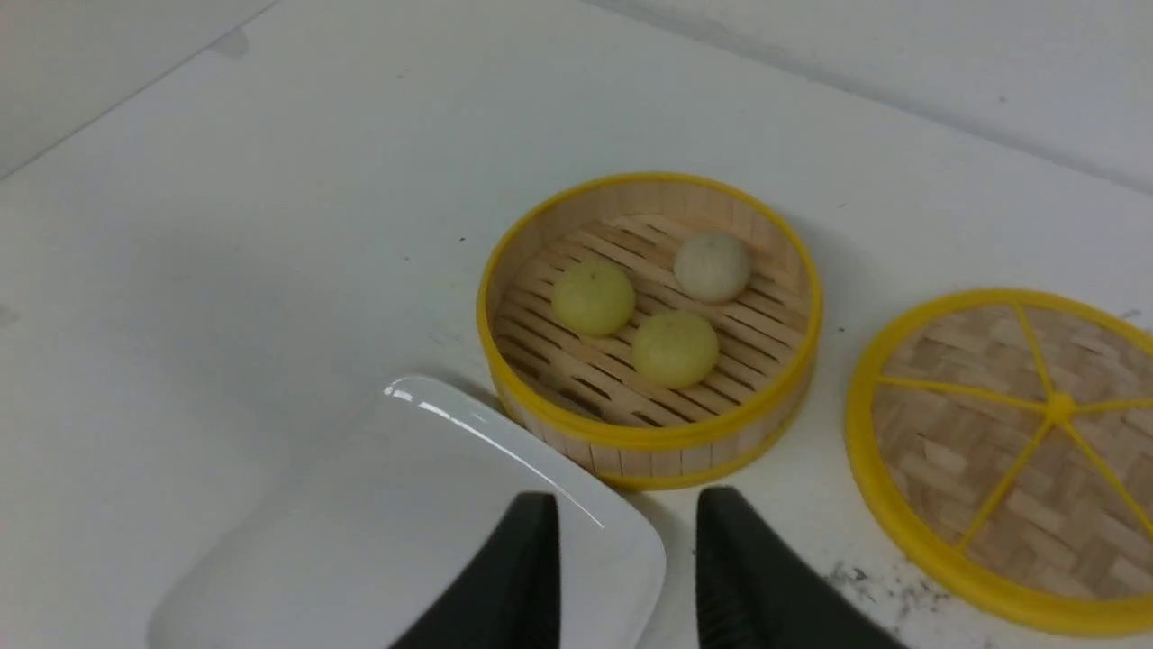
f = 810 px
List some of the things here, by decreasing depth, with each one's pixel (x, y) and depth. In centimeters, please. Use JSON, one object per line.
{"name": "beige dumpling", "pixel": [714, 268], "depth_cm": 53.9}
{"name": "beige dumpling", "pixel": [594, 297], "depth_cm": 53.4}
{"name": "bamboo steamer basket", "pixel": [585, 397], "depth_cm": 52.4}
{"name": "white cutting board", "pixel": [352, 551], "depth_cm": 50.2}
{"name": "beige dumpling", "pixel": [673, 350], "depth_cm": 50.0}
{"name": "woven bamboo steamer lid", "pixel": [1002, 439], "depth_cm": 47.0}

